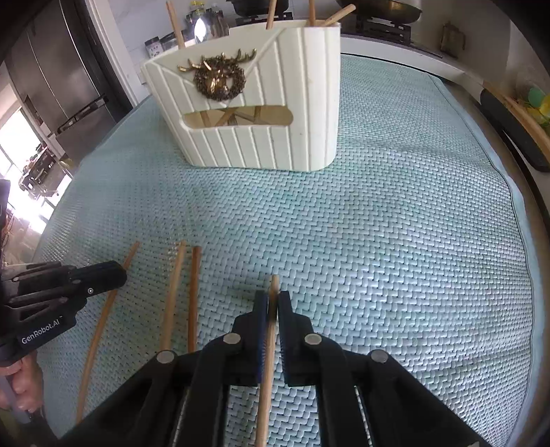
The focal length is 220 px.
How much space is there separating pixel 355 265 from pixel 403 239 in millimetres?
45

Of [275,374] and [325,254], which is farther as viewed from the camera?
[325,254]

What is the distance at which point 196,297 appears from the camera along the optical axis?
0.443 feet

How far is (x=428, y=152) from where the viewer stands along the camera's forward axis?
183 mm

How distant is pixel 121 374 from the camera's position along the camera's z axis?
0.105 m

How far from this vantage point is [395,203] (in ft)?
0.505

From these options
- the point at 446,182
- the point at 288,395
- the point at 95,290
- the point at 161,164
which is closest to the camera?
the point at 288,395

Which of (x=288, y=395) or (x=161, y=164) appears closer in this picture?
(x=288, y=395)

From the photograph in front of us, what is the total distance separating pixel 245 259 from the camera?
0.146 metres

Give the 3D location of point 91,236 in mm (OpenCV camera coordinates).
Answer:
(-217, 10, 185)

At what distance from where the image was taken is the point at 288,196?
0.171 metres

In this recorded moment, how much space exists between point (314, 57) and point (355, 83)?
264 mm

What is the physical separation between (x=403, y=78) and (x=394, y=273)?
40.8 cm

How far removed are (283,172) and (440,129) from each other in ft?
0.770

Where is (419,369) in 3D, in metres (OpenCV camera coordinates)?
(0.093, 0.089, 0.089)

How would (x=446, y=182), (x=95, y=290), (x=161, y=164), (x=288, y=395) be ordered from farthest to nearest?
(x=161, y=164)
(x=446, y=182)
(x=95, y=290)
(x=288, y=395)

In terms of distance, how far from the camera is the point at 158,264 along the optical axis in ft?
0.504

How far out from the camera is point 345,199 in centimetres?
16.1

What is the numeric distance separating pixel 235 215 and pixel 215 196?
30mm

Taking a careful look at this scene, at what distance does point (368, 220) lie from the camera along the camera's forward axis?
149mm

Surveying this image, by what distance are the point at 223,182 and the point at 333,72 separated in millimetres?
131

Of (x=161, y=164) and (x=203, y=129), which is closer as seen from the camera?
(x=203, y=129)

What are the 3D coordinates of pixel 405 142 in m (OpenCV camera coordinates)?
(0.142, -0.091, 0.192)
